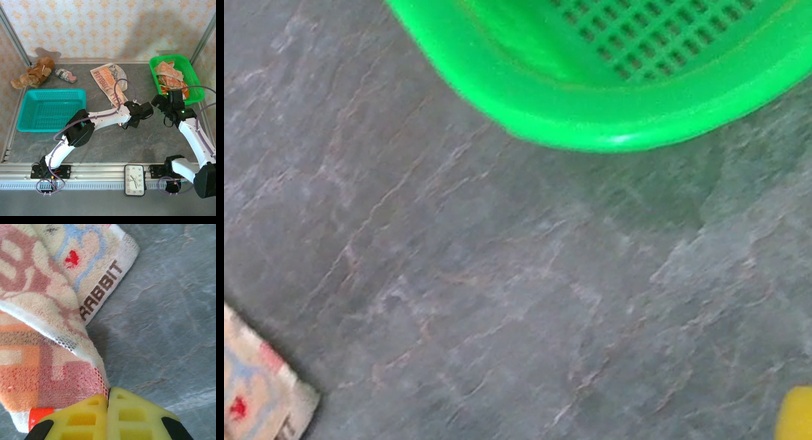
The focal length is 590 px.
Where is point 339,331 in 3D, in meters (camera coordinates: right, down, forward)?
(-0.083, 0.052, 0.270)

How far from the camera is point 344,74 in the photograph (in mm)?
290

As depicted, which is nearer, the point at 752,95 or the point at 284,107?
the point at 752,95

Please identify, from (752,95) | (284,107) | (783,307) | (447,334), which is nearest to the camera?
(752,95)

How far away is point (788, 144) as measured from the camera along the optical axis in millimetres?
224

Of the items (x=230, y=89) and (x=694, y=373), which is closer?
(x=694, y=373)

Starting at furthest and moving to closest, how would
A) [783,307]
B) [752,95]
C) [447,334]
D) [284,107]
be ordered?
[284,107] > [447,334] > [783,307] > [752,95]

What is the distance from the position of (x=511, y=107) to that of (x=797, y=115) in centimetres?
12.5

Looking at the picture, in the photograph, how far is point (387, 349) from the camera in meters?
0.261

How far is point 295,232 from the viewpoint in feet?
0.935

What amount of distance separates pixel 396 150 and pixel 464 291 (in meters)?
0.076

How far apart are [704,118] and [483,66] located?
61mm

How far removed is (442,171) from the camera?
266mm

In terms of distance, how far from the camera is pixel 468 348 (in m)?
0.250

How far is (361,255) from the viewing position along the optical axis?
0.272 meters

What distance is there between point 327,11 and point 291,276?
13.9 centimetres

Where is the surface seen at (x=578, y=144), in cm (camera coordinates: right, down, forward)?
(1.6, -2.0, 15.4)

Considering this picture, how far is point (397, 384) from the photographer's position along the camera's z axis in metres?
0.258

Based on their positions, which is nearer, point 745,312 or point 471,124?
point 745,312

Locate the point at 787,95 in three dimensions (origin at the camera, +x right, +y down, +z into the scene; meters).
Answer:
(0.102, -0.048, 0.226)

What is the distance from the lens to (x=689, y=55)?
0.772ft

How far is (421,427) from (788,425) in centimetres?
18.5

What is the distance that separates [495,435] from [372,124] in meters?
0.153
